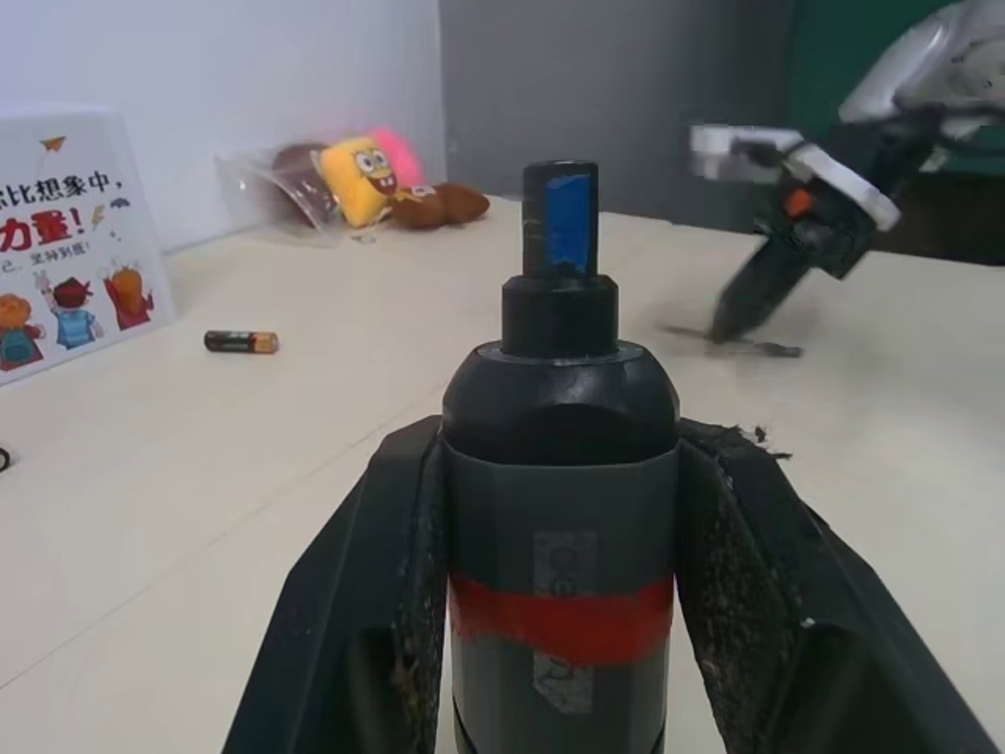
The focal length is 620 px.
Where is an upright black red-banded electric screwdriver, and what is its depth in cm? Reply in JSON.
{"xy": [559, 519], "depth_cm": 7.8}
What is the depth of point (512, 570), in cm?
8.0
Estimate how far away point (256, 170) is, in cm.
63.7
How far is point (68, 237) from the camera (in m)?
0.399
